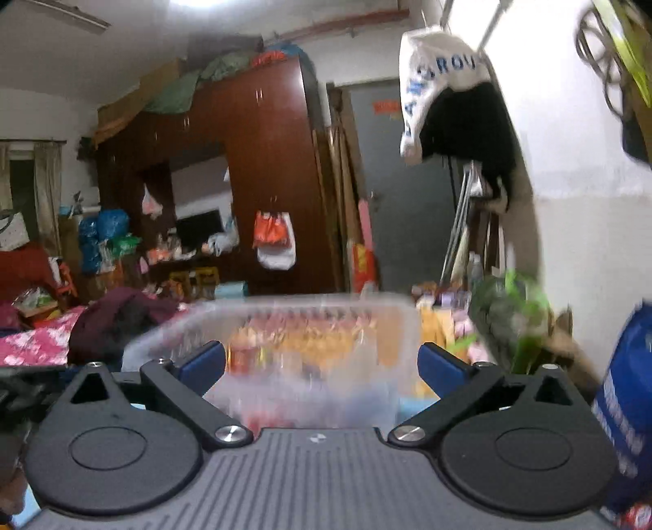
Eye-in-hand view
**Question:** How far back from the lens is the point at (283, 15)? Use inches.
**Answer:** That's 89.8 in.

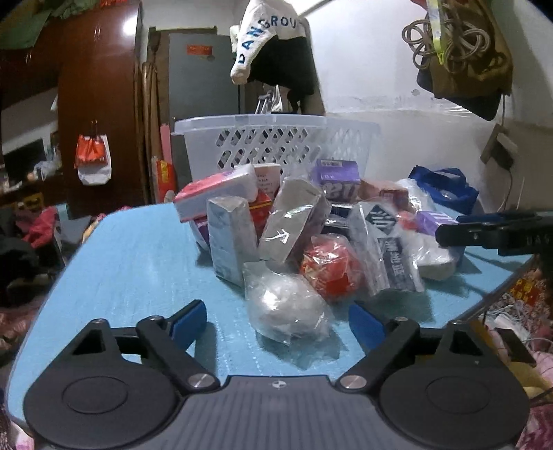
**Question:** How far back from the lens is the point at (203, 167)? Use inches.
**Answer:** That's 11.1 in.

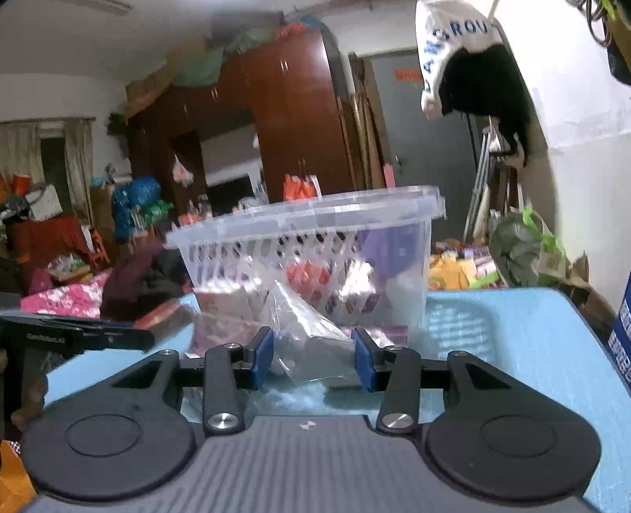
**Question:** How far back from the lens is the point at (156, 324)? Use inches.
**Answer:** That's 8.7 in.

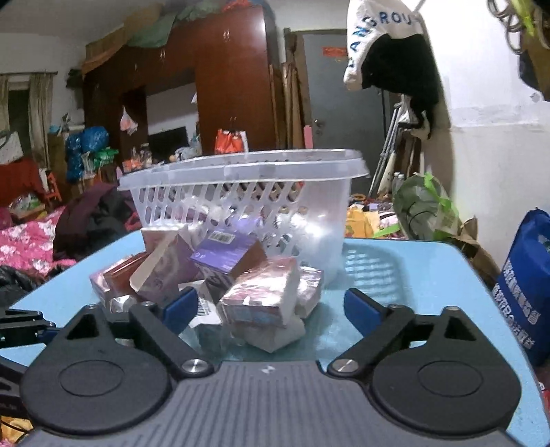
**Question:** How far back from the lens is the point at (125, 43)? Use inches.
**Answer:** That's 83.9 in.

